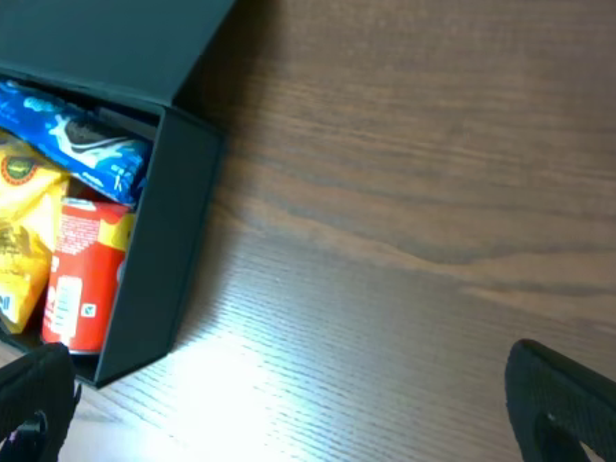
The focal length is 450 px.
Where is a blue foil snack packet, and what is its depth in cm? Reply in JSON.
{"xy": [87, 146], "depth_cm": 28.1}
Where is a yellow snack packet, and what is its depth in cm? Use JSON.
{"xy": [10, 208], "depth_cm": 31.1}
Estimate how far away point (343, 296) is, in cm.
30.7
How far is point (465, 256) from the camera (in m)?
0.283
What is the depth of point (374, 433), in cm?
29.7
